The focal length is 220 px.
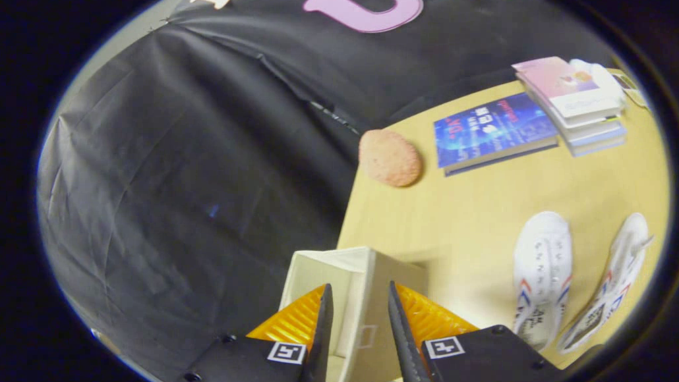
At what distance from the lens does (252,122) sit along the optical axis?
27.71 inches

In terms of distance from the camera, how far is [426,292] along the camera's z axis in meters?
0.36

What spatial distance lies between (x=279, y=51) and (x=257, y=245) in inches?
33.37

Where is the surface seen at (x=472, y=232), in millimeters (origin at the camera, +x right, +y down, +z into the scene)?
(255, 89, 350)

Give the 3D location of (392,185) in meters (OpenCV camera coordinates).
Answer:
(0.139, -0.018, 0.557)

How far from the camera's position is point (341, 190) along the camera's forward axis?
34.51 inches

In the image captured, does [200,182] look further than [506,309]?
Yes

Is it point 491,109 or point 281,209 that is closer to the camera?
point 491,109

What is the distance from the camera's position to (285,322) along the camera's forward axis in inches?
3.40

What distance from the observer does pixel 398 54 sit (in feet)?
2.01

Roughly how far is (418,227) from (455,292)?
196 mm

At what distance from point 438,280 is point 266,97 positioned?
86.4cm

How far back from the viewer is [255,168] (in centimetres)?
69.5

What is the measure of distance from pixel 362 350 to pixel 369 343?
1.6 centimetres

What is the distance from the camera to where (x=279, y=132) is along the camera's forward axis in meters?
0.76

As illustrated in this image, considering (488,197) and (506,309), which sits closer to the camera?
(506,309)

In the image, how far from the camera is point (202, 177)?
58.8 centimetres

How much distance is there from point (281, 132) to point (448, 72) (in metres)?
0.68

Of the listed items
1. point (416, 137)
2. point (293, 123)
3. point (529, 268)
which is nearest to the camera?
point (529, 268)

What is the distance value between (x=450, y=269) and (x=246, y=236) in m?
0.60

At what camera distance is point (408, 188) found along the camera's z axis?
0.56 meters

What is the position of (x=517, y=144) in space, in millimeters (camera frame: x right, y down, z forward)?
(346, -115, 311)

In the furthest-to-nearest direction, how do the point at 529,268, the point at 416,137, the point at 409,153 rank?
the point at 416,137, the point at 409,153, the point at 529,268
